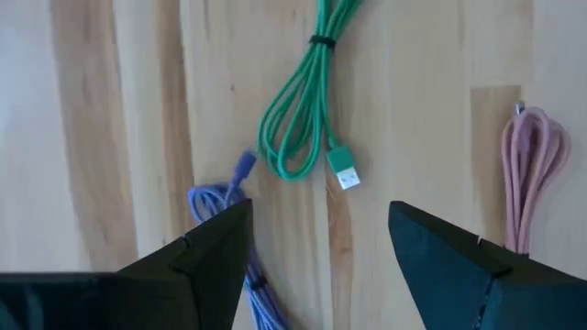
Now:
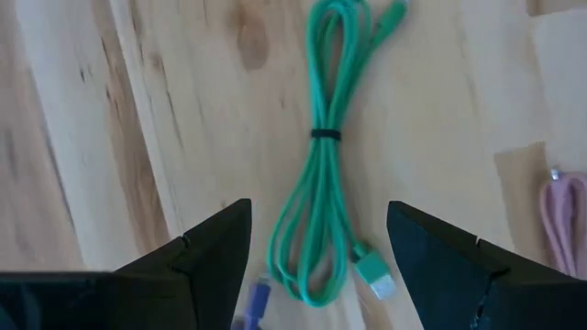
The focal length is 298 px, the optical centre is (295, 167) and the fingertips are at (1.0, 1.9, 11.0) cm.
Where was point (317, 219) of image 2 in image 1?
[302, 109]
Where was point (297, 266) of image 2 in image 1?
[280, 143]
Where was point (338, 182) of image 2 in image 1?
[325, 79]
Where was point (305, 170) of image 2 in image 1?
[301, 65]
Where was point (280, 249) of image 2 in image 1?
[268, 127]
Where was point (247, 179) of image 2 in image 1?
[254, 72]
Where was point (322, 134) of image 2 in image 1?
[319, 40]
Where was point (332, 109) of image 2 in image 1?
[331, 20]
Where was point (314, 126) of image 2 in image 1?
[314, 32]
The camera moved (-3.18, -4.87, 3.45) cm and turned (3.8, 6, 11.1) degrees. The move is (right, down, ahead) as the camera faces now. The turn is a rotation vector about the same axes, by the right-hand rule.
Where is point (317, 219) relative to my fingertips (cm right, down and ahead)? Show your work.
In image 1: (302, 109)
Lens distortion: small
With the camera's turn undone = (302, 109) rotated by (-3.8, -6, -11.1) degrees = (262, 132)
Disparity in y = 132 - 219 = -87 px
Pixels from centre = 132 - 167 = -35 px
Depth = (focal length * move down - pixels from centre * move ahead) / disparity = (298 * (-4.87) - (-35) * 3.45) / (-87) = (-1451.26 - (-120.75)) / (-87) = -1330.51 / (-87) = 15.3 cm
Right of the camera = (x - centre x) * depth / focal length = (317 - 295) * 15.3 / 298 = 1.1 cm
Down from the camera = (y - centre y) * depth / focal length = (219 - 167) * 15.3 / 298 = 2.7 cm
From the fingertips = (right, down, depth) - fingertips = (1.1, 2.7, 15.3) - (1.0, 1.9, 11.0) = (0.1, 0.8, 4.3) cm
Between the fingers? no
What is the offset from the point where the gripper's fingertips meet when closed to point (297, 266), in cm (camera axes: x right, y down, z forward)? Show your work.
In image 1: (280, 143)
Lens distortion: small
With the camera's turn undone = (280, 143) rotated by (-3.8, -6, -11.1) degrees = (246, 169)
Disparity in y = 169 - 266 = -97 px
Pixels from centre = 169 - 167 = 2 px
Depth = (focal length * move down - pixels from centre * move ahead) / disparity = (298 * (-4.87) - 2 * 3.45) / (-97) = (-1451.26 - 6.9) / (-97) = -1458.16 / (-97) = 15.0 cm
Right of the camera = (x - centre x) * depth / focal length = (297 - 295) * 15.0 / 298 = 0.1 cm
Down from the camera = (y - centre y) * depth / focal length = (266 - 167) * 15.0 / 298 = 5.0 cm
From the fingertips = (right, down, depth) - fingertips = (0.1, 5.0, 15.0) - (1.0, 1.9, 11.0) = (-0.9, 3.1, 4.0) cm
Between the fingers? no
